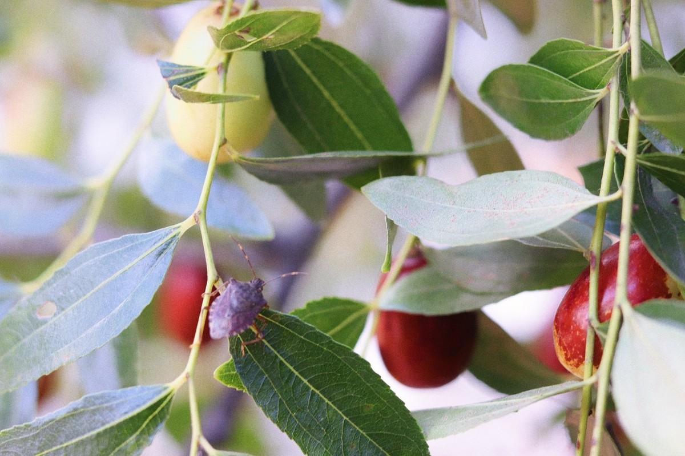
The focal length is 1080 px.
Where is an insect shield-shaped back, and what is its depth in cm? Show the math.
Location: (236, 308)
Opposite edges: (212, 338), (261, 279)
Size in the image = sqrt((261 - 212)^2 + (338 - 279)^2) = 77 px
True size ≈ 1.3 cm
Depth = focal length * true size / size in the image = 1080 * 1.3 / 77 = 18.2 cm
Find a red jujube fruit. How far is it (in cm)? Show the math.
Location: (424, 339)
Opposite edges: (397, 277), (445, 383)
Size in the image = sqrt((445 - 397)^2 + (383 - 277)^2) = 116 px
True size ≈ 2.7 cm
Depth = focal length * true size / size in the image = 1080 * 2.7 / 116 = 25.1 cm
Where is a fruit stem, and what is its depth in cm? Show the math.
Location: (424, 148)
Opposite edges: (364, 354), (455, 6)
Size in the image = sqrt((455 - 364)^2 + (354 - 6)^2) = 360 px
True size ≈ 8.1 cm
Depth = focal length * true size / size in the image = 1080 * 8.1 / 360 = 24.3 cm
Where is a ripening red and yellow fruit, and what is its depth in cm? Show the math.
Location: (579, 301)
Opposite edges: (555, 349), (651, 256)
Size in the image = sqrt((651 - 555)^2 + (349 - 256)^2) = 134 px
True size ≈ 2.3 cm
Depth = focal length * true size / size in the image = 1080 * 2.3 / 134 = 18.5 cm
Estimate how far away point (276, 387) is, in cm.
18.5
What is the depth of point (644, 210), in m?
0.181
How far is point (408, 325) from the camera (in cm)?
24.4
